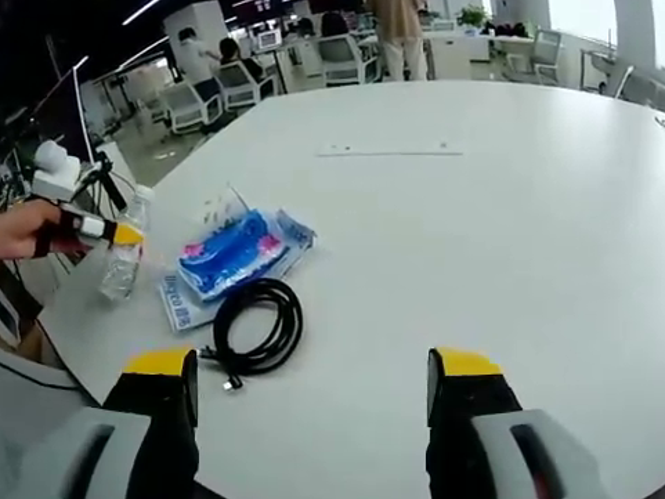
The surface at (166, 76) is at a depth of 4.13 metres.
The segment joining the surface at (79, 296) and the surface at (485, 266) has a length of 0.64 metres.
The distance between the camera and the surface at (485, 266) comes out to 0.30 metres.
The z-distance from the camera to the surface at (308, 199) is 0.46 metres.
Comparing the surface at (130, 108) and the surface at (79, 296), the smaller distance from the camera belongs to the surface at (79, 296).
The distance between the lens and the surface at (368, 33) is 2.61 metres.
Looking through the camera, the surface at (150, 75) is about 3.94 metres away.
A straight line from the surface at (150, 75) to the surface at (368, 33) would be 4.15 metres long.
